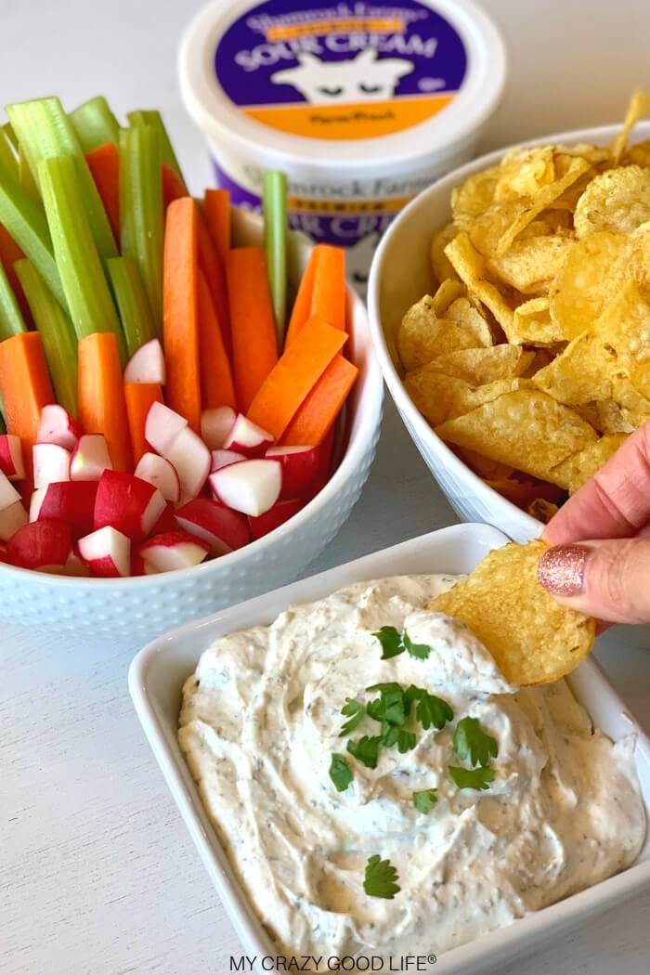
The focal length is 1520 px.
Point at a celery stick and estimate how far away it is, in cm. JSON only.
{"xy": [143, 211], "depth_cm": 54.9}
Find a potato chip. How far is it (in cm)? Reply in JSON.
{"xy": [518, 616], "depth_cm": 44.6}
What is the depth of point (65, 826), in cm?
48.0
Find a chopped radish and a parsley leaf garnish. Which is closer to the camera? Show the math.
Chopped radish: pixel (214, 525), depth ≈ 49.3 cm
Parsley leaf garnish: pixel (399, 643), depth ≈ 43.6 cm
Compare the depths: 43.6 < 49.3
Answer: parsley leaf garnish
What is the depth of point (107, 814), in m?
0.482
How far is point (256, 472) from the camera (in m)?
0.494
